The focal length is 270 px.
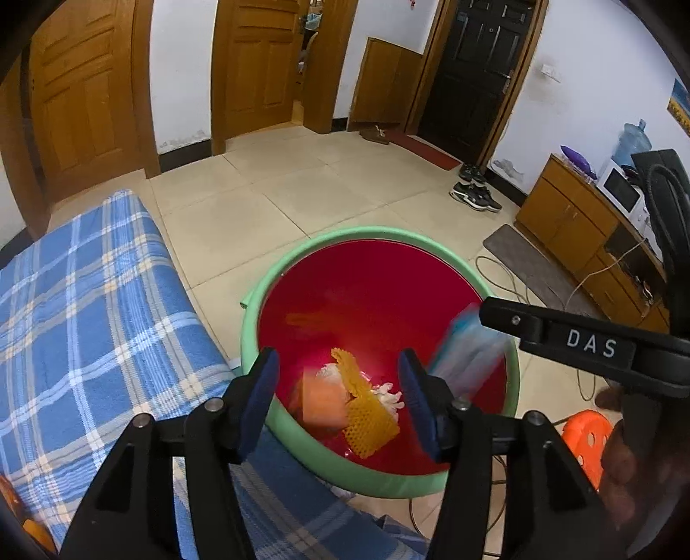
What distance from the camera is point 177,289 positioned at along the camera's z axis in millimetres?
173

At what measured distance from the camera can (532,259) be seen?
1.26 metres

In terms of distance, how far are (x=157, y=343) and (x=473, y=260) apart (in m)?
1.25

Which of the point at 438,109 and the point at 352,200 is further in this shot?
the point at 438,109

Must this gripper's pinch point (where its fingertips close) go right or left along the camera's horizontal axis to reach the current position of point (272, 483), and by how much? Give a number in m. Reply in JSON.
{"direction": "left", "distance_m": 0.035}

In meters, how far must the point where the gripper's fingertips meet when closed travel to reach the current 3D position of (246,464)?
0.08

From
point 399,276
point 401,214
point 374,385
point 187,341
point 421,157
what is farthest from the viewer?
point 421,157

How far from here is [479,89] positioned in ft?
5.26

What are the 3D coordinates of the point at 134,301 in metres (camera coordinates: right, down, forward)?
(-0.154, 0.012, 0.153)

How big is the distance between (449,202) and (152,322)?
1.62m

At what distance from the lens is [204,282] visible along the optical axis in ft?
2.67

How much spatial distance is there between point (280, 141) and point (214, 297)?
1358 mm

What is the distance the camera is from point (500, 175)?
1.80 metres

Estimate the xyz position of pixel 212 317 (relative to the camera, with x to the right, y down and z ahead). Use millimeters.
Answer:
(-396, 99, 741)

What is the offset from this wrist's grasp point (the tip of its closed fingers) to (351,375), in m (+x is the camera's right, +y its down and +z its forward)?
(0.014, 0.093, 0.230)

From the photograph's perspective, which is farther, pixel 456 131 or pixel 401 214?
pixel 456 131

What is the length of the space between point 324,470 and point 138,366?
12.9cm

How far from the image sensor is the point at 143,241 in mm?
190

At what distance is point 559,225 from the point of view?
3.849 ft

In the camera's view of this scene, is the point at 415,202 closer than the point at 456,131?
Yes

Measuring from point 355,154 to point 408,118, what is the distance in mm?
1098

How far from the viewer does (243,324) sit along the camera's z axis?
16.9 cm

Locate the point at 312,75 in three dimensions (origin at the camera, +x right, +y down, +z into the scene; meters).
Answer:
(-0.228, -1.657, 1.600)

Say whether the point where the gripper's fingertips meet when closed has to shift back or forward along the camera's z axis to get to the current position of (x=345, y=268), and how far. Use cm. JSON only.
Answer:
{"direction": "forward", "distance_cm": 15.0}

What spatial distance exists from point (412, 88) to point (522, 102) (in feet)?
3.48

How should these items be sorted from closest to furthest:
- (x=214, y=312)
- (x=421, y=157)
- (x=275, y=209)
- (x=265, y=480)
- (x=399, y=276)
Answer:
(x=265, y=480) < (x=399, y=276) < (x=214, y=312) < (x=275, y=209) < (x=421, y=157)

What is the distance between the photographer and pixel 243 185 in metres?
1.21
